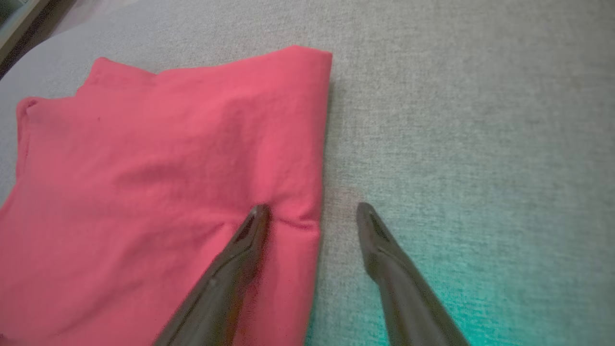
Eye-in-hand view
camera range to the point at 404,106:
0.106 metres.
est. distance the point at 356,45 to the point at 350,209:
0.092 metres.
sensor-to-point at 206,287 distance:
0.067 metres.
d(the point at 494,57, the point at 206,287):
0.147 metres.
